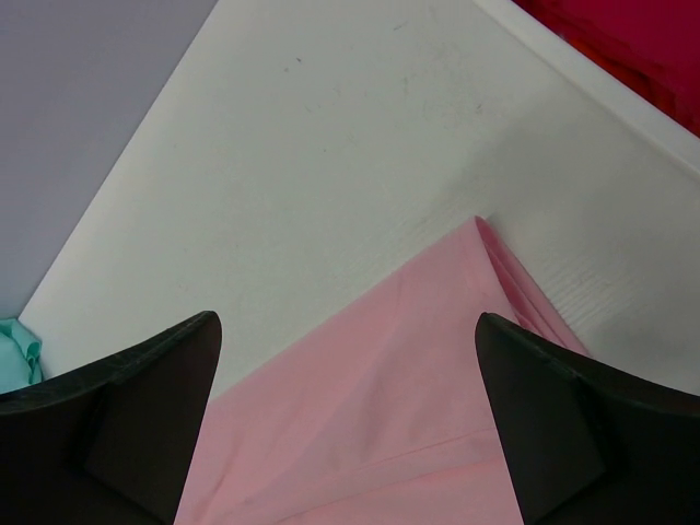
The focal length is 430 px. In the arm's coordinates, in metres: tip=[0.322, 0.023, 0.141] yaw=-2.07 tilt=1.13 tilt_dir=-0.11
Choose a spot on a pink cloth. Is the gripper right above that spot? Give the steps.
Pink cloth: pixel (363, 427)
Going straight down, the gripper lands at: (486, 316)
Gap right in the image ~ -0.089 m
Gap up in the image ~ -0.078 m
Image right, in the arm's axes = (cos(yaw), sin(yaw)) = (cos(-2.07), sin(-2.07)) = (-0.479, -0.878)
Image up, in the arm's axes = (-sin(yaw), cos(yaw)) = (0.878, -0.479)
Move = gap right * image right + gap up * image up = -0.089 * (-0.479, -0.878) + (-0.078) * (0.878, -0.479) = (-0.026, 0.116) m
New position = tip + move = (0.322, 0.023) + (-0.026, 0.116) = (0.296, 0.139) m
Distance to move = sqrt((-0.026)**2 + 0.116**2) = 0.119 m
Lined up (within 0.02 m)? 0.119 >= 0.02, so no
